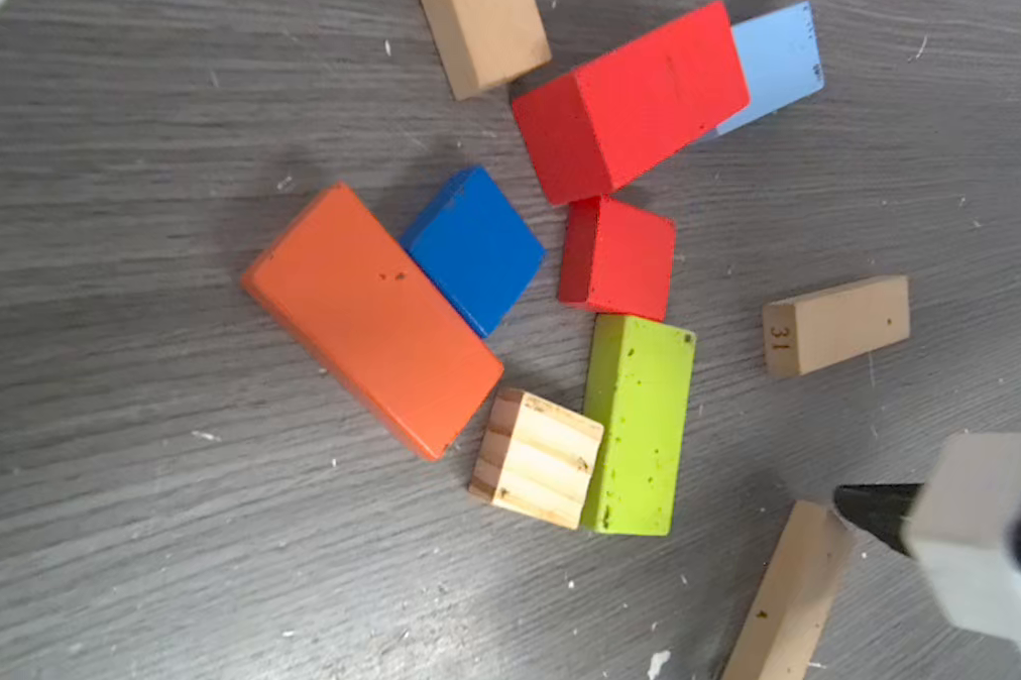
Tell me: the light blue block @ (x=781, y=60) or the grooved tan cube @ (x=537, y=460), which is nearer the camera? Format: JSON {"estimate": "grooved tan cube"}
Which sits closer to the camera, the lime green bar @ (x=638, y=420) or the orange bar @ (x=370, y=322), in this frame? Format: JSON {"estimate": "orange bar"}
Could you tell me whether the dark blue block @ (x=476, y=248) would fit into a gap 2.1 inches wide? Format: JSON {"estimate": true}
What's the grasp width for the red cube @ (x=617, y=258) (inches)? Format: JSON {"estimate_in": 1.3}
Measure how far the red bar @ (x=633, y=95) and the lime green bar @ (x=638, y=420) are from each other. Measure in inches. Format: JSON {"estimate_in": 3.4}
